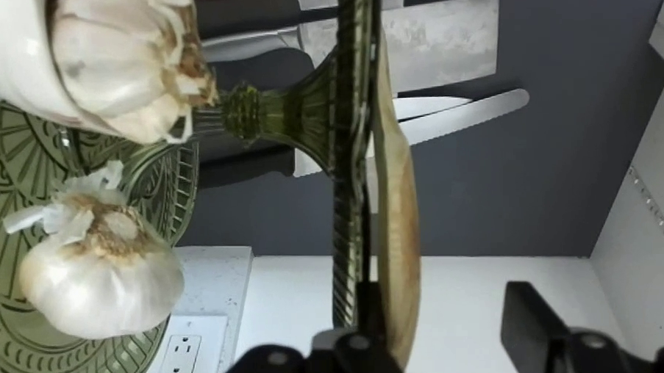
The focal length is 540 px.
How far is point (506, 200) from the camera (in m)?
0.62
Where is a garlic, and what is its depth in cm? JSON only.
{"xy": [101, 280], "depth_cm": 18.3}
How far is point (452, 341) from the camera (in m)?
0.60
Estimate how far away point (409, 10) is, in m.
0.46
